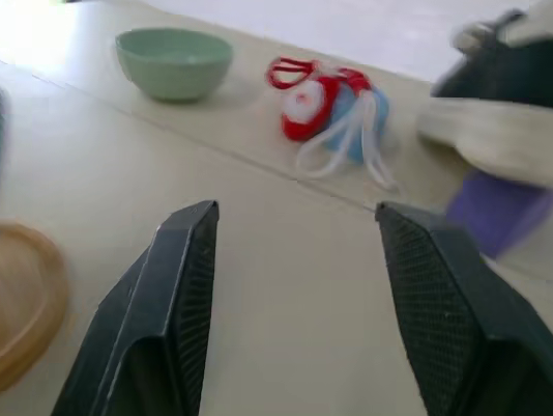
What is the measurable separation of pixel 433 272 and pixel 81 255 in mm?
249

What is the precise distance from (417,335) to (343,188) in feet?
0.949

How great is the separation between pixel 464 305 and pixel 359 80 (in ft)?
1.194

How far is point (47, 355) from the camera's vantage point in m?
0.204

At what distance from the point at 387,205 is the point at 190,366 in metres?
0.058

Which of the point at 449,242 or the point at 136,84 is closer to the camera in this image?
the point at 449,242

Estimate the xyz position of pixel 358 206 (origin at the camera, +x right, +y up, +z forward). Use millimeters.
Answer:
(69, 1, 348)

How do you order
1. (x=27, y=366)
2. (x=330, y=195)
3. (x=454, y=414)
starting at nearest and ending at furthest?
(x=454, y=414) < (x=27, y=366) < (x=330, y=195)

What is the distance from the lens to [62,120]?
40.0 centimetres

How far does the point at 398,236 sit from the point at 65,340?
0.195m

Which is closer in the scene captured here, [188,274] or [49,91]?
[188,274]

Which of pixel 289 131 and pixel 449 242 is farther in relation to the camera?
pixel 289 131

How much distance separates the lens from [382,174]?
0.382m

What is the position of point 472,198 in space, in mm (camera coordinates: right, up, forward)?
(143, 7, 303)

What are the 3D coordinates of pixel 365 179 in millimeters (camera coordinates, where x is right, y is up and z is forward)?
(80, 26, 375)

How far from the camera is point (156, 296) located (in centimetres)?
6.3

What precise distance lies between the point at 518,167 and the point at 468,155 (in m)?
0.032

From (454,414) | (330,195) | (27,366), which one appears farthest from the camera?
(330,195)

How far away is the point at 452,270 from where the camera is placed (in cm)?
6.7

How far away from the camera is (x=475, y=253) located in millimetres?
71

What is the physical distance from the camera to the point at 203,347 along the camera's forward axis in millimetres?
77

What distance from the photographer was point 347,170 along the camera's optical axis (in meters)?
0.385

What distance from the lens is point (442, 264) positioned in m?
0.069
